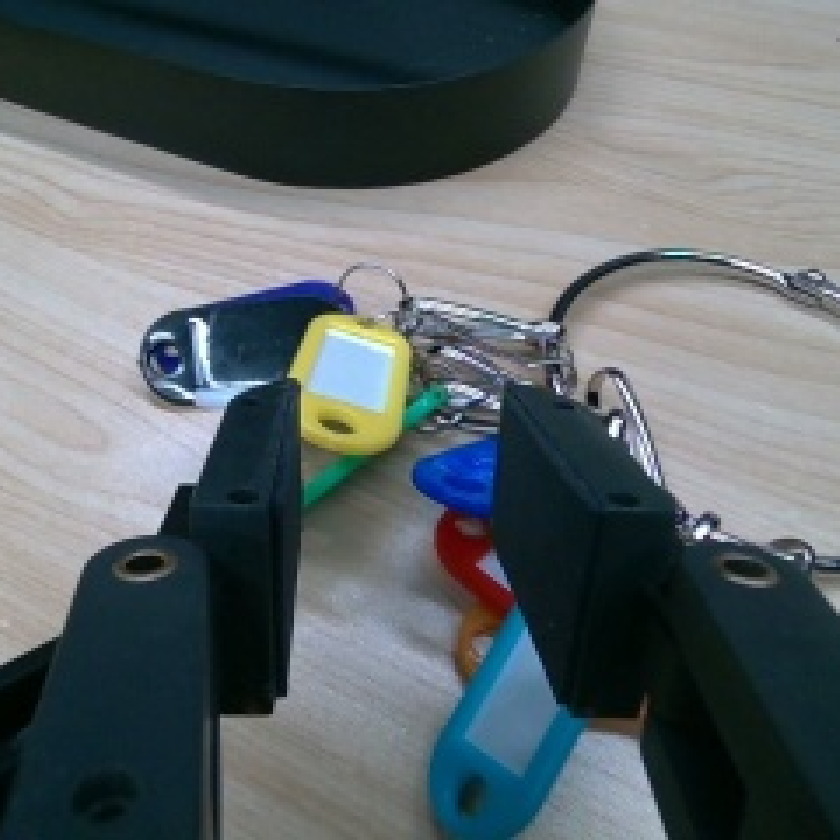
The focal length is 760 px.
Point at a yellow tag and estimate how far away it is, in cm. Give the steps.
Position in the image: (351, 362)
Edge pixels: (298, 379), (405, 391)
Apparent size = √((405 − 298)² + (391 − 379)²) = 108 px
Actual size ≈ 2.0 cm
Distance = focal length × actual size / apparent size = 760 × 2.0 / 108 = 14.1 cm
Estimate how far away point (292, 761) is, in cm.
12.4
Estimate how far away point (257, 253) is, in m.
0.199
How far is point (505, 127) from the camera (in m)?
0.214
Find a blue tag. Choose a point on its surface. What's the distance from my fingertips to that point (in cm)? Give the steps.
Where the fingertips would meet: pixel (398, 464), depth ≈ 11.2 cm
Blue tag: pixel (512, 733), depth ≈ 11.2 cm
Ahead = object depth − fingertip depth = 11.2 − 11.2 = 0.0 cm
Right of the fingertips ≈ 1.7 cm
Down from the fingertips ≈ 4.0 cm
Total distance = √(ahead² + right² + down²) = √(0.0² + 1.7² + 4.0²) = 4.3 cm
